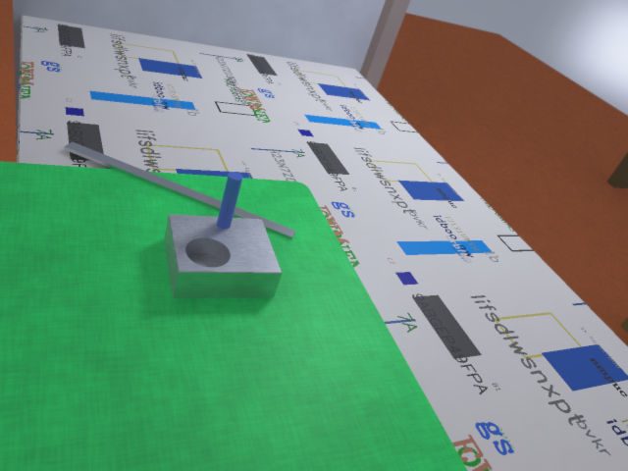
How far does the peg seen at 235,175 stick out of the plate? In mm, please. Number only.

49

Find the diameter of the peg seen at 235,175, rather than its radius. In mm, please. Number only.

12

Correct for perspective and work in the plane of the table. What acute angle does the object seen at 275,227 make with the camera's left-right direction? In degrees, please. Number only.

14

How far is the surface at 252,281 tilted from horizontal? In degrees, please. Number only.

90

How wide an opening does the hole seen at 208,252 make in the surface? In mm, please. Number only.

35

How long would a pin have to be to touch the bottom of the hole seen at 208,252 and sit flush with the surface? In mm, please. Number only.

16

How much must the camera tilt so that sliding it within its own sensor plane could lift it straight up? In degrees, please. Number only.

34

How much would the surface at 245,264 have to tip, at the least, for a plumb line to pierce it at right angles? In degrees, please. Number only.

0

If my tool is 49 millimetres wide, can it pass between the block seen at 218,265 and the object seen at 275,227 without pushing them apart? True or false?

False

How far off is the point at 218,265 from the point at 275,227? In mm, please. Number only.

94

